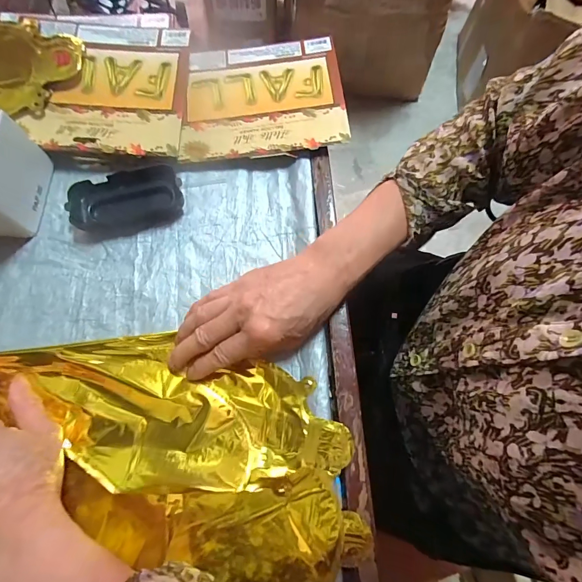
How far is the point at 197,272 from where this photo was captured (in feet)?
1.181

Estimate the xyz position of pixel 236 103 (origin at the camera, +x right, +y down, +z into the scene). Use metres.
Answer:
(-0.064, -0.219, 0.409)

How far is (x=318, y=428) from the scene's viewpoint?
1.012 feet

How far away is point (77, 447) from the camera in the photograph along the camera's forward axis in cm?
30.2

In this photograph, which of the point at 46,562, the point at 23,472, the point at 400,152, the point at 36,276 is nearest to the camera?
the point at 46,562

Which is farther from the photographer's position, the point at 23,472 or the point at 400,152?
the point at 400,152

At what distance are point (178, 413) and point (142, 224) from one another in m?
0.201

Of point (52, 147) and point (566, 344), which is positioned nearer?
point (566, 344)

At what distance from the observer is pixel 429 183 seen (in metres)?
0.308

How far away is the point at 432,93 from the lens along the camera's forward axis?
149.5cm

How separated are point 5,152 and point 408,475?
53.9cm

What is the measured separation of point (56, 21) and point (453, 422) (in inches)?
23.38

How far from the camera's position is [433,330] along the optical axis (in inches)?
12.23

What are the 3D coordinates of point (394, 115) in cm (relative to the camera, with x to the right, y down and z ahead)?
(41.6, -70.2, 139.8)

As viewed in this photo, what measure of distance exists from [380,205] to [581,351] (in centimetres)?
18.8

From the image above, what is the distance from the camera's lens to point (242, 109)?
40.6 centimetres

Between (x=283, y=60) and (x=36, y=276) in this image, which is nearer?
(x=36, y=276)

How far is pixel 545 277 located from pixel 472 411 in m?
0.103

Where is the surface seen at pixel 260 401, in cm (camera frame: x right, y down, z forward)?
(-2.8, 10.2, 32.2)

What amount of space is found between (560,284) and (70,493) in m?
0.415

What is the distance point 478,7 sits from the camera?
146.2 centimetres

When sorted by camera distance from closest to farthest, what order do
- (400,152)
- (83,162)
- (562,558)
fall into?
(562,558)
(83,162)
(400,152)

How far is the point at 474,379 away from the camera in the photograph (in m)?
0.258
